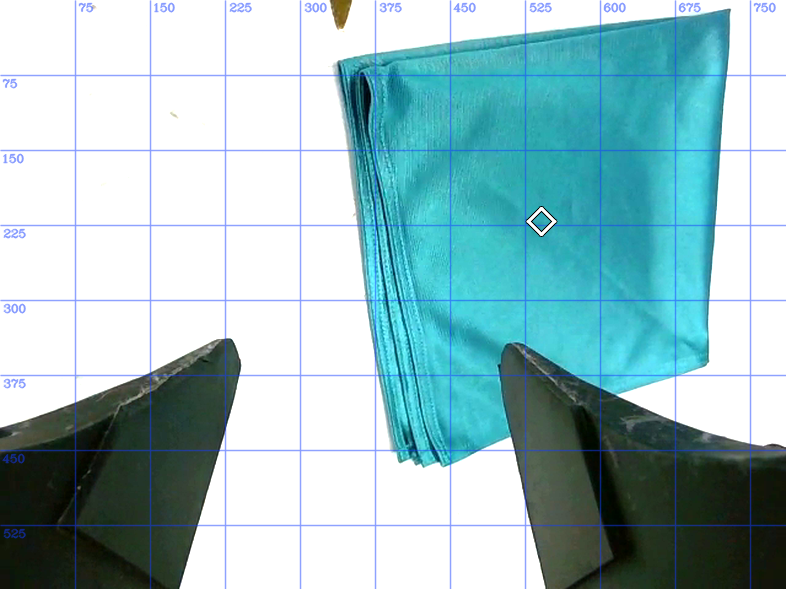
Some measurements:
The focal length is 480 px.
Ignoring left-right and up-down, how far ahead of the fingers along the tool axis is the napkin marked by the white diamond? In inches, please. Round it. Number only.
6
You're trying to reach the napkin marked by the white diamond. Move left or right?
right
